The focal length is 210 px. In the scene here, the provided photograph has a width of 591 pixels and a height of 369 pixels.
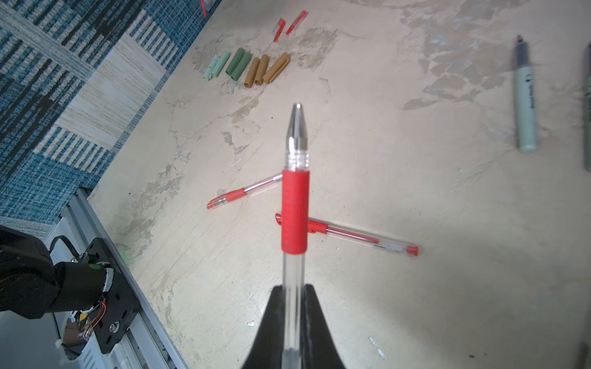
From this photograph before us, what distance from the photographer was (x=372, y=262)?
200mm

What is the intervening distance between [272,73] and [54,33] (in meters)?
0.465

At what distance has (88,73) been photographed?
0.473m

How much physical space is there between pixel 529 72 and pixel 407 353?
0.261 metres

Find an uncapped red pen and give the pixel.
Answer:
[295, 211]

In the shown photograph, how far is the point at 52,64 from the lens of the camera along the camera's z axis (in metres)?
0.431

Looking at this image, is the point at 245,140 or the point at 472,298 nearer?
the point at 472,298

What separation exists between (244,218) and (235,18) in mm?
477

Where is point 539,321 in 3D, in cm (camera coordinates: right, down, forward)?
(17.3, 9.1, 14.5)

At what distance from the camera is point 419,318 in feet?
0.563

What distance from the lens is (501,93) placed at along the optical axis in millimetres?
206

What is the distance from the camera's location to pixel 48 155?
1.540 ft

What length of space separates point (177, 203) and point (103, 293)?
0.165 m

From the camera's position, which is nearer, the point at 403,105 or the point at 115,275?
the point at 403,105

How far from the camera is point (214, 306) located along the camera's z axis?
0.253 meters

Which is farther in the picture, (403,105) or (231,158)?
(231,158)

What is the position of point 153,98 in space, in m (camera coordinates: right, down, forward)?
(-0.390, -0.219, 0.585)

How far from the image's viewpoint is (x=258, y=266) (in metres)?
0.248
